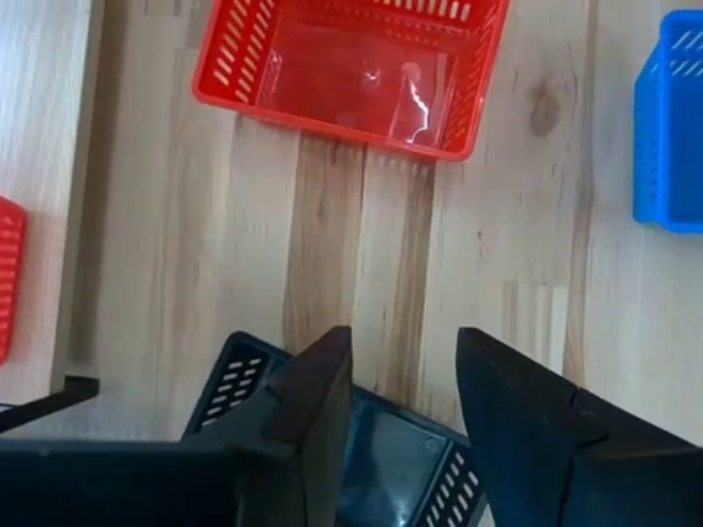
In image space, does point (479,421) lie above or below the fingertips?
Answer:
below
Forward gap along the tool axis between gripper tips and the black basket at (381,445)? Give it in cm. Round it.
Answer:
about 15cm
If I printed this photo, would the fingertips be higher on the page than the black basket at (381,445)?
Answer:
yes
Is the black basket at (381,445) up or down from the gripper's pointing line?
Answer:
down
